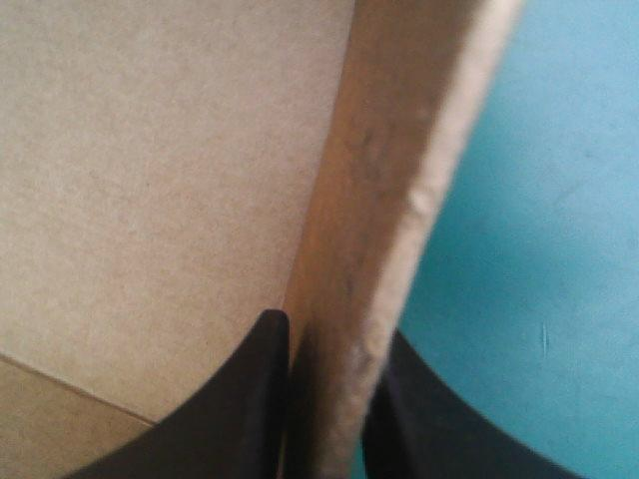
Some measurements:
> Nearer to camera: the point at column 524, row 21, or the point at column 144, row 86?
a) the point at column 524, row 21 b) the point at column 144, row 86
a
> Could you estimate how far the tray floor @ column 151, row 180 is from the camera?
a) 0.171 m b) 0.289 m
a
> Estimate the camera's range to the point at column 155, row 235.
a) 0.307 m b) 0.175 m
b
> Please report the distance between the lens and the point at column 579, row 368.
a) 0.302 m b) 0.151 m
b
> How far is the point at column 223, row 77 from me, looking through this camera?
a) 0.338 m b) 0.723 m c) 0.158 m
c
